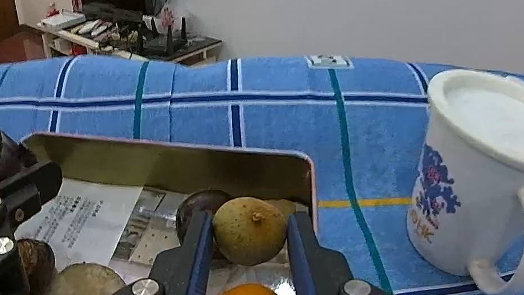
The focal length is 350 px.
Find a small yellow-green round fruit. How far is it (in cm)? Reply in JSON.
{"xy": [246, 231], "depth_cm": 11.6}
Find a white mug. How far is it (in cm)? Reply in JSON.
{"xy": [492, 179], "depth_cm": 12.9}
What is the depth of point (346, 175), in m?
0.24
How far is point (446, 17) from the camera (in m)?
0.91
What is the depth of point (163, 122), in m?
0.26
